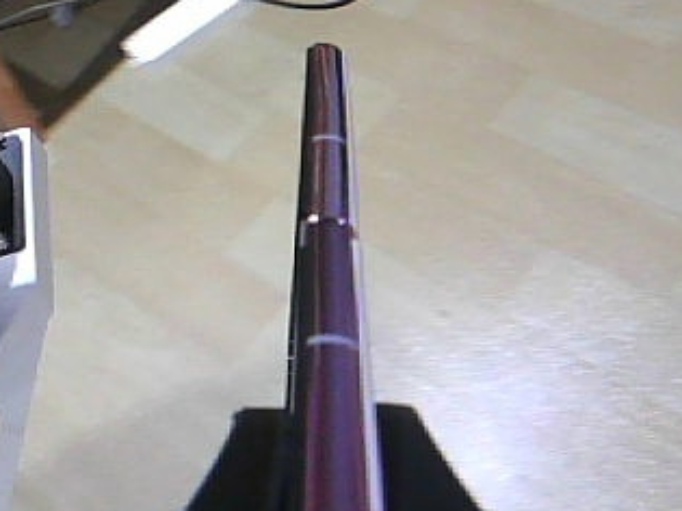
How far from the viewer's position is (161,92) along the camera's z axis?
5.546 ft

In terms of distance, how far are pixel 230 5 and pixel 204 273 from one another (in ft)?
1.76

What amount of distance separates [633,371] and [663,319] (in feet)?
0.27

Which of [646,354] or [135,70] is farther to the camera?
[135,70]

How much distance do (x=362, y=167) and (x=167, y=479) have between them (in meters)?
0.51

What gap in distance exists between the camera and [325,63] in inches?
7.92

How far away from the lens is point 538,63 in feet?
5.16

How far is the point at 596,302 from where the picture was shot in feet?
4.36

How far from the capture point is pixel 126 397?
1377mm

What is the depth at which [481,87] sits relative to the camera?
1.57 meters

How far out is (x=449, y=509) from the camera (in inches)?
3.71

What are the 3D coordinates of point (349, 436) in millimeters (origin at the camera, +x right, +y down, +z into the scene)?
(1, 18, 107)

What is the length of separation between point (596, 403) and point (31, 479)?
683mm

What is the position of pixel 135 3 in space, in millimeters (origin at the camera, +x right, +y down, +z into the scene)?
(-353, -434, 1827)

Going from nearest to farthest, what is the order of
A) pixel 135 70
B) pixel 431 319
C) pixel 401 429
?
1. pixel 401 429
2. pixel 431 319
3. pixel 135 70

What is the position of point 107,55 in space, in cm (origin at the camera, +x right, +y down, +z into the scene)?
(-38.7, -33.2, 176.4)

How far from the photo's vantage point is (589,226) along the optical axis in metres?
1.39

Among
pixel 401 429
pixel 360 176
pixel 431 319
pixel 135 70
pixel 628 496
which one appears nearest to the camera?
pixel 401 429

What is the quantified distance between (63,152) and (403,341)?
2.126ft

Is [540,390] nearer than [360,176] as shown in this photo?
Yes

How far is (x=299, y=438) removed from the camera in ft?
0.35

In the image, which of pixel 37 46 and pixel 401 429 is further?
pixel 37 46

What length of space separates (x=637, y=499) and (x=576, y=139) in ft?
1.70
